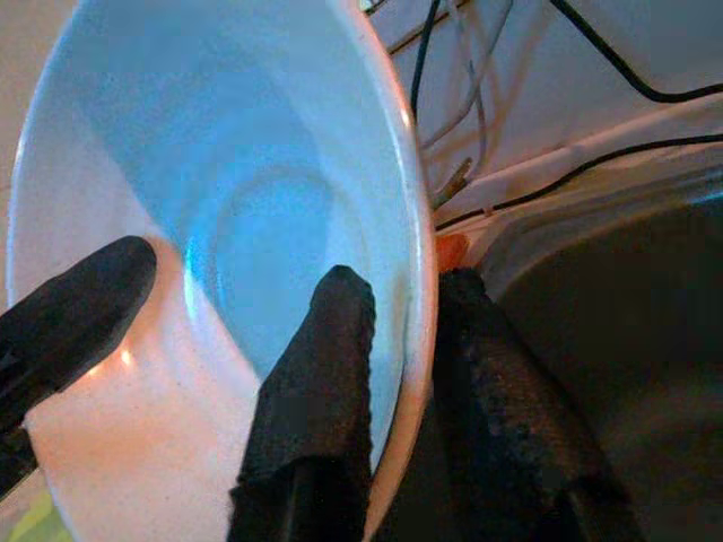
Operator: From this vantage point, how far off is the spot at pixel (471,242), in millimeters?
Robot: 439
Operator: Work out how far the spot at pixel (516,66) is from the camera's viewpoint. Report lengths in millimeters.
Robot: 400
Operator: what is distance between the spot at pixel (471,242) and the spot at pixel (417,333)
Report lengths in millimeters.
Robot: 384
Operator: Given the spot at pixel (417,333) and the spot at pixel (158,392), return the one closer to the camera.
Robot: spot at pixel (417,333)
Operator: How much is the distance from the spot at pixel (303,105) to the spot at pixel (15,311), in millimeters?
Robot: 123
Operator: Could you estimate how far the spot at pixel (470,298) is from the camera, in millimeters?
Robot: 81
